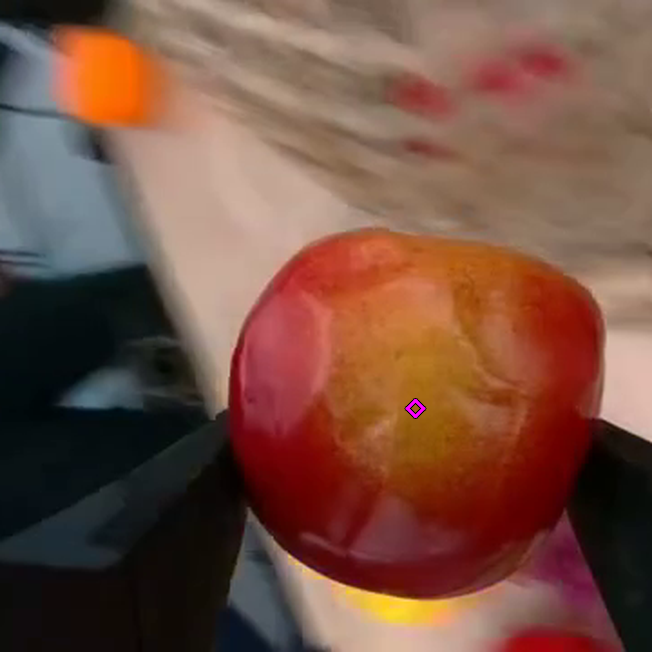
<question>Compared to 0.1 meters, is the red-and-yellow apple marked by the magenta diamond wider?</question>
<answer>nope</answer>
